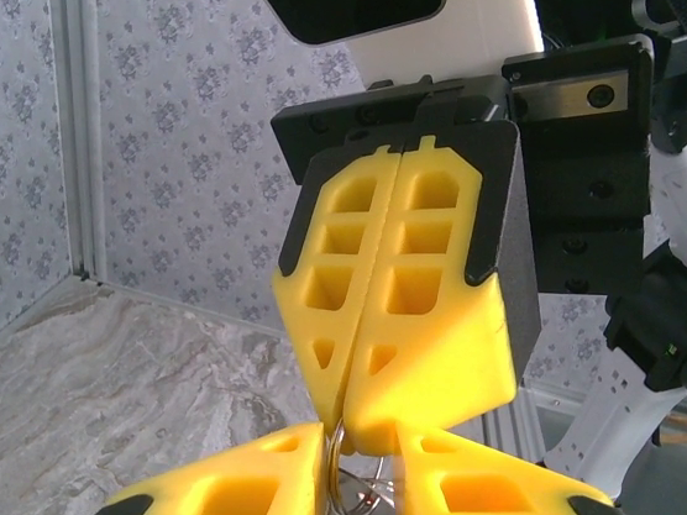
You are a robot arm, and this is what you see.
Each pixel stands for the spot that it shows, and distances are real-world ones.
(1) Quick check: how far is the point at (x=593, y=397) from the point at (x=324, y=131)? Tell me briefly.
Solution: Looks like 422 millimeters.
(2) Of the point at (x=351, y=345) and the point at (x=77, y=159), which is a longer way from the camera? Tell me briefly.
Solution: My answer is the point at (x=77, y=159).
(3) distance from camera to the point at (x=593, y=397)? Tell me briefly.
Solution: About 446 millimeters.
